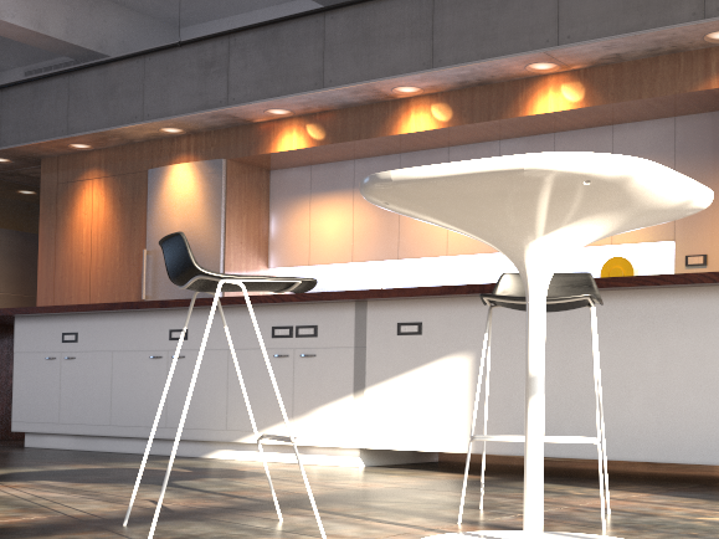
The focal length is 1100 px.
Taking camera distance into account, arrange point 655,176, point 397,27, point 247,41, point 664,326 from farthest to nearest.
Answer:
point 247,41 > point 397,27 > point 664,326 > point 655,176

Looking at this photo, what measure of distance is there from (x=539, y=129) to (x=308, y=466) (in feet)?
11.7

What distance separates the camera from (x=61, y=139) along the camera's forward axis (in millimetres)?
10515

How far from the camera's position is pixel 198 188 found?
9.90 m

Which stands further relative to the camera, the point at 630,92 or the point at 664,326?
the point at 630,92

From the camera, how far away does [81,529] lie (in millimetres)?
3140

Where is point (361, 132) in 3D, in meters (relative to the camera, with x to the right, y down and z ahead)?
(0.03, -1.09, 8.91)

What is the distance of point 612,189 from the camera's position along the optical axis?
2564 millimetres

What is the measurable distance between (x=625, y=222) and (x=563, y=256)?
0.18m

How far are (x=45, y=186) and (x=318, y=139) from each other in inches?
138

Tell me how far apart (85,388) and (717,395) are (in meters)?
4.30

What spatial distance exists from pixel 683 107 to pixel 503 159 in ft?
18.1

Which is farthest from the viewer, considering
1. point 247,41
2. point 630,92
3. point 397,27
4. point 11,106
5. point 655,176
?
point 11,106

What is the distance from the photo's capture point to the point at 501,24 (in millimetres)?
7621

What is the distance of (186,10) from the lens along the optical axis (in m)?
10.6

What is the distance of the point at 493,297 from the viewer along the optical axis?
134 inches

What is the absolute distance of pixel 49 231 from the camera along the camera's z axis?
11210 mm

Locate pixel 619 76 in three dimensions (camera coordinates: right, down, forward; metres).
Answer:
(1.79, -1.33, 7.57)

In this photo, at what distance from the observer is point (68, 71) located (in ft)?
33.8

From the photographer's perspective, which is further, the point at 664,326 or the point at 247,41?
the point at 247,41

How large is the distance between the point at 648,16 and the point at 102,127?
203 inches

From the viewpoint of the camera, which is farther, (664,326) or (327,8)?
(327,8)

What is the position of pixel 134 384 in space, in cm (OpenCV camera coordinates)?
(-143, 74, 711)
